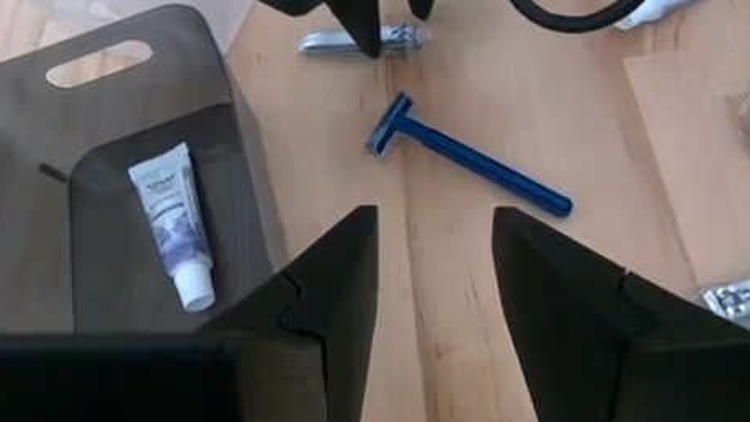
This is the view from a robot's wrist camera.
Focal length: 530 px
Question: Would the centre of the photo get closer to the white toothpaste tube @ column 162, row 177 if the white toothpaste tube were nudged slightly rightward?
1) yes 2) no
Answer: 1

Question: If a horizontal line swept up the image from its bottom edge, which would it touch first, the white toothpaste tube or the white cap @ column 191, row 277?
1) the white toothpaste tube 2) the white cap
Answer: 2

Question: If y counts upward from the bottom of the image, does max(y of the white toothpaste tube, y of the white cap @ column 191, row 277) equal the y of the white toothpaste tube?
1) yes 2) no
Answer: 1

